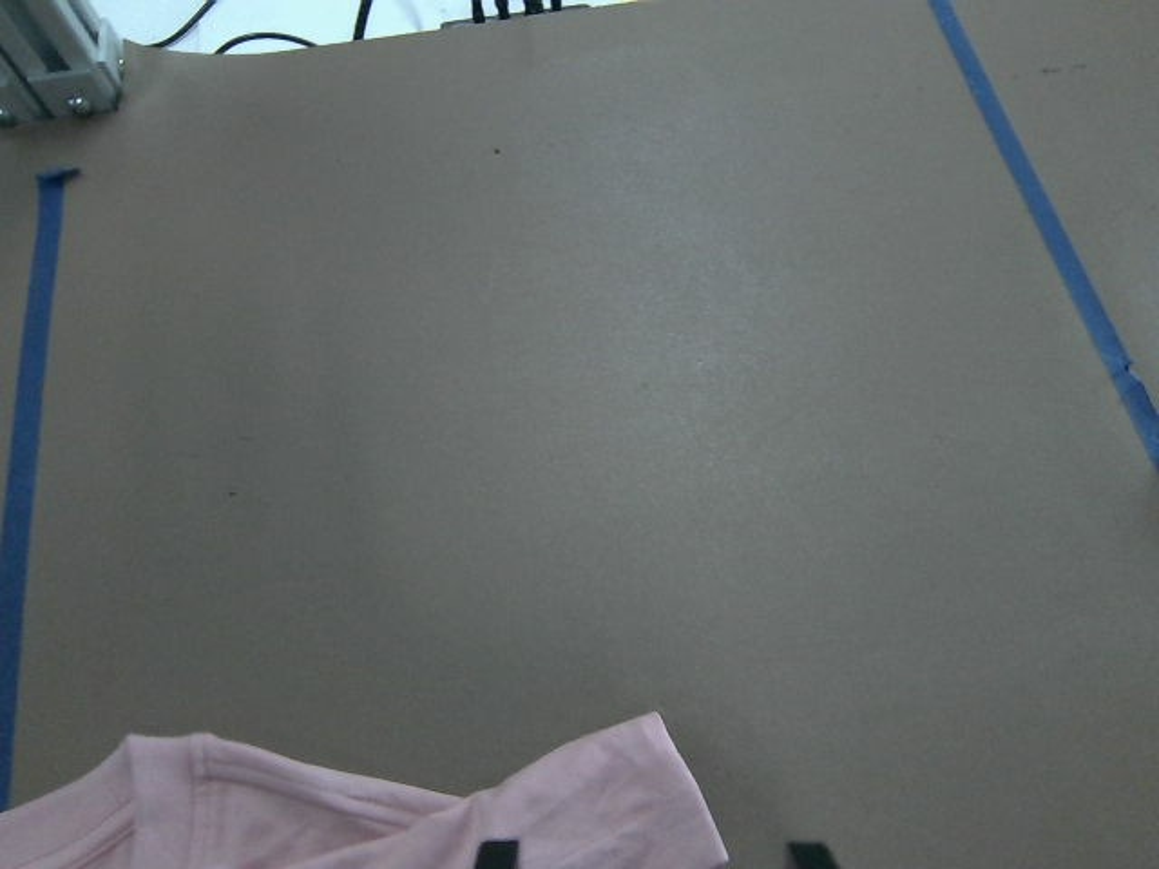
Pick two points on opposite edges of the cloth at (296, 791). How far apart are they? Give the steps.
True size: about 19.3 cm
Edge pixels: (60, 791), (698, 791)
Size in the image = 698 - 60 = 638 px
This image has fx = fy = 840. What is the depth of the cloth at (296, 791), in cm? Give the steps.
Distance = focal length * true size / size in the image = 840 * 19.3 / 638 = 25.4 cm
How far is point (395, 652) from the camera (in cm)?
27.0
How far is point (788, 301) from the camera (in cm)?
32.5
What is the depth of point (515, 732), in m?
0.261
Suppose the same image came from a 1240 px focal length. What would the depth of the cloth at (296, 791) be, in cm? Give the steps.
Distance = focal length * true size / size in the image = 1240 * 19.3 / 638 = 37.5 cm
